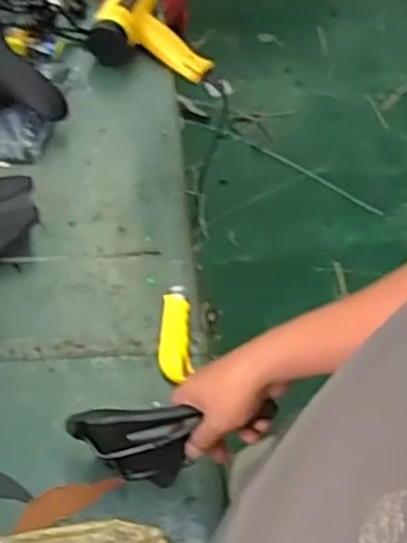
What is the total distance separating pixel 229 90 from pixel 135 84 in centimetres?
105.6

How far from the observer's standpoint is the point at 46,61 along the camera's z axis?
3.824ft

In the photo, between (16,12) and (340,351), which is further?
(16,12)

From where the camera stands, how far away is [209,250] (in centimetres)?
182.0

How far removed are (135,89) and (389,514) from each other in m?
1.002

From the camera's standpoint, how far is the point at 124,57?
1180 mm

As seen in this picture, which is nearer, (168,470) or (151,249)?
(168,470)

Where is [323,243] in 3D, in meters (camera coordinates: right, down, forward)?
(0.302, -0.067, 1.897)

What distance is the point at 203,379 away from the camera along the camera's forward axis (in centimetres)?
67.5

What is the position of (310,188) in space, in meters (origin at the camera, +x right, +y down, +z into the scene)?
(0.281, -0.218, 2.008)

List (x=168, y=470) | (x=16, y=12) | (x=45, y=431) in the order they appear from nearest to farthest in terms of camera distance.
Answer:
(x=168, y=470) → (x=45, y=431) → (x=16, y=12)

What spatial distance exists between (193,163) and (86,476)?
1.302 metres

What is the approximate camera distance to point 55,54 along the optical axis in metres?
1.172

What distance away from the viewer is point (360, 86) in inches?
88.75

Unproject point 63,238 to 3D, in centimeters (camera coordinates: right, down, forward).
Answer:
(-19.3, -4.5, 98.3)

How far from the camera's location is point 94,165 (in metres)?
1.073

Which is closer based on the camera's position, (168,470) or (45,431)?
(168,470)

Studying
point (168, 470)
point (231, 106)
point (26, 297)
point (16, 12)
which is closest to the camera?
point (168, 470)

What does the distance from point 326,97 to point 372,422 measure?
78.51 inches

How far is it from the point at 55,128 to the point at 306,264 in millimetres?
932

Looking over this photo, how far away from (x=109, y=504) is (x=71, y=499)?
0.044 m

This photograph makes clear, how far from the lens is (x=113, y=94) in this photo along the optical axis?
3.849ft

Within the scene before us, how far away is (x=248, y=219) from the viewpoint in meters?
1.910
